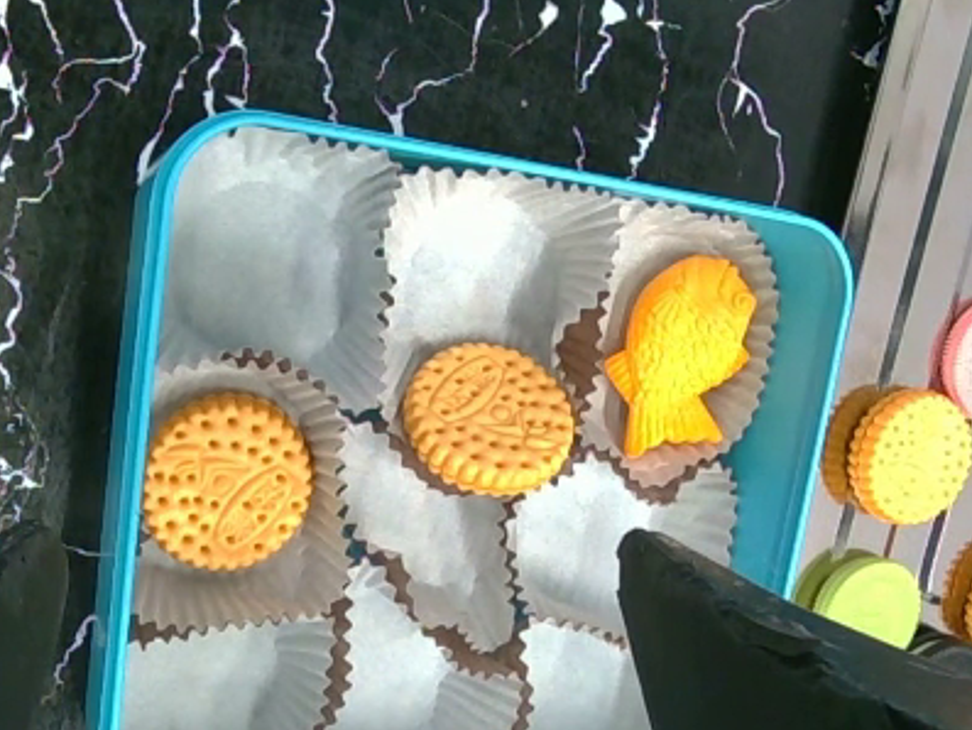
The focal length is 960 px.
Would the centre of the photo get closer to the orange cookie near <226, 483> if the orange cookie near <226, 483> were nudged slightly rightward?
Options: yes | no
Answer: yes
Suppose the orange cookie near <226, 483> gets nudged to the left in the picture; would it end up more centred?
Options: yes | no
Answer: no
